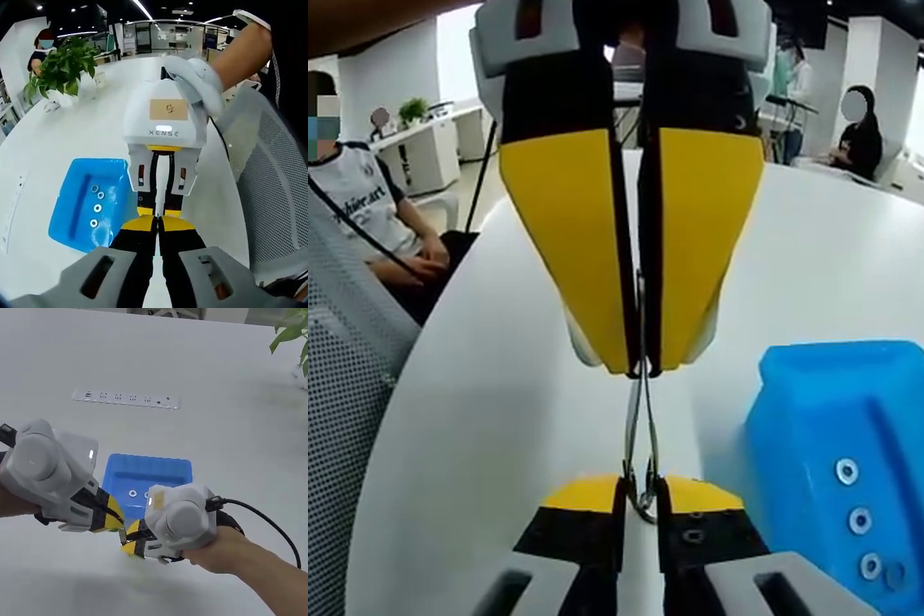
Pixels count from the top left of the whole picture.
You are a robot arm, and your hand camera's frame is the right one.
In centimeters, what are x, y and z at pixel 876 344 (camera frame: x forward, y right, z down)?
(13.6, 14.4, 1.8)

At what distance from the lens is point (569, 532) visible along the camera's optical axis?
0.219 feet

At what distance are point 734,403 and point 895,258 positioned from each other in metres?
0.370

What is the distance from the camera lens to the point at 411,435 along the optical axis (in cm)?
15.6

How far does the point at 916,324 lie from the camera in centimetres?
22.2

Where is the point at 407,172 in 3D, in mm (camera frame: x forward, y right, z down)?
(2637, -2178, -1416)

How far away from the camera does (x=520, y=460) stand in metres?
0.150

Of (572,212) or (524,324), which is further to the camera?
(524,324)

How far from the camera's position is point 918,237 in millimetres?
401

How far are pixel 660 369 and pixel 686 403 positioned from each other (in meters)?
0.124

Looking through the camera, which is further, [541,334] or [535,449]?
[541,334]

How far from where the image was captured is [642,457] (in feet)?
0.497

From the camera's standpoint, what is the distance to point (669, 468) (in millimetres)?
146

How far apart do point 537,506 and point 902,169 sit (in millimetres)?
3729

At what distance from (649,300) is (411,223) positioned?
89.6 cm

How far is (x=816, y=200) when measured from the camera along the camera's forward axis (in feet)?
1.494

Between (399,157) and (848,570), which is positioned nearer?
(848,570)
